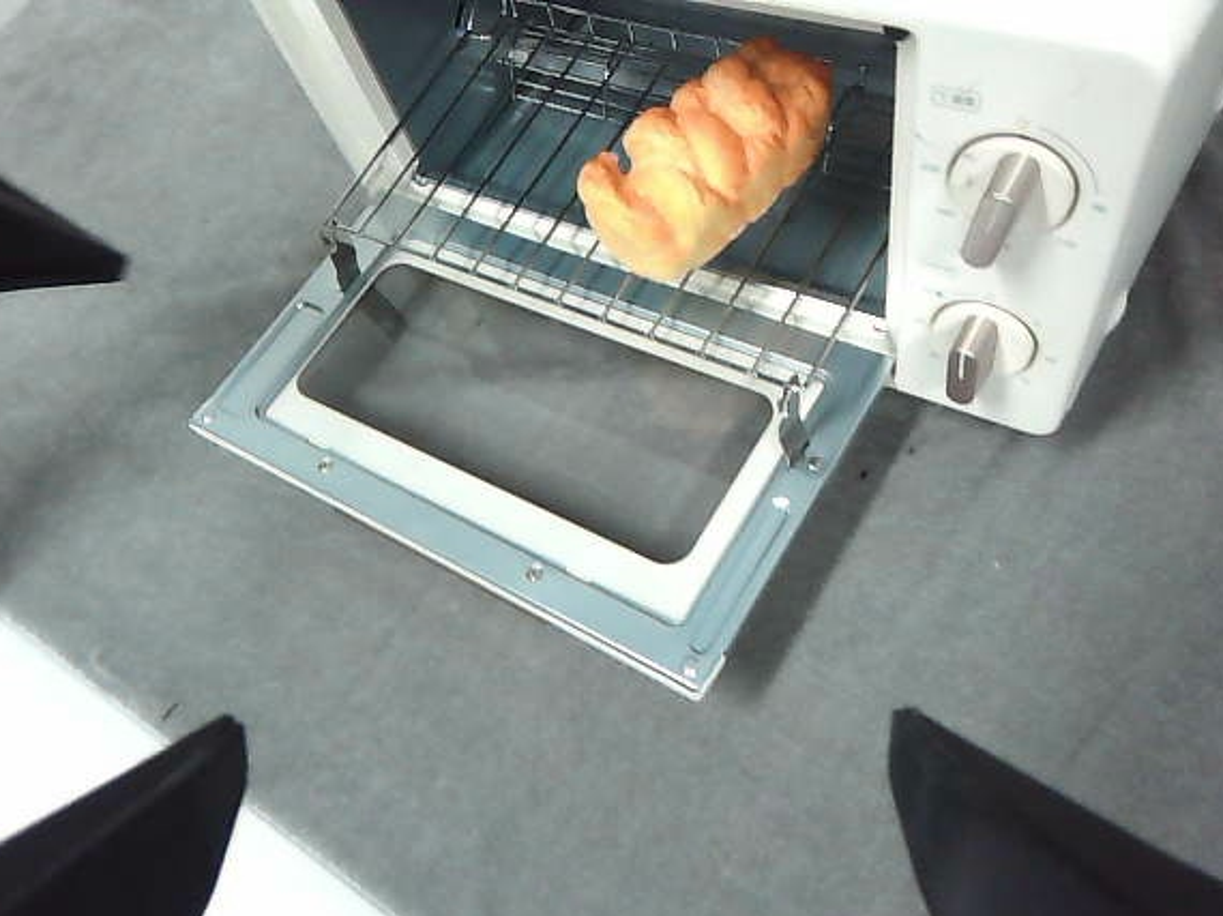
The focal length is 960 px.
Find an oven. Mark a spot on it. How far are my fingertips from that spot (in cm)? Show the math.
Where the fingertips would meet: pixel (574, 744), depth: about 12.3 cm
Oven: pixel (603, 440), depth: about 46.8 cm
Ahead = object depth - fingertip depth = 46.8 - 12.3 = 34.5 cm
Right of the fingertips: about 1.7 cm
Down from the fingertips: about -6.4 cm
Distance = sqrt(ahead^2 + right^2 + down^2) = sqrt(34.5^2 + 1.7^2 + (-6.4)^2) = 35.1 cm
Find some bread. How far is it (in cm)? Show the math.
Position in the image: (713, 155)
Edges: (607, 246), (818, 60)
Size in the image = sqrt((818 - 607)^2 + (246 - 60)^2) = 281 px
True size: about 11.0 cm
Depth = focal length * true size / size in the image = 960 * 11.0 / 281 = 37.6 cm
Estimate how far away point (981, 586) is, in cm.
38.7
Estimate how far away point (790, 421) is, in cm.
37.7
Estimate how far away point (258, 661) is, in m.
0.46
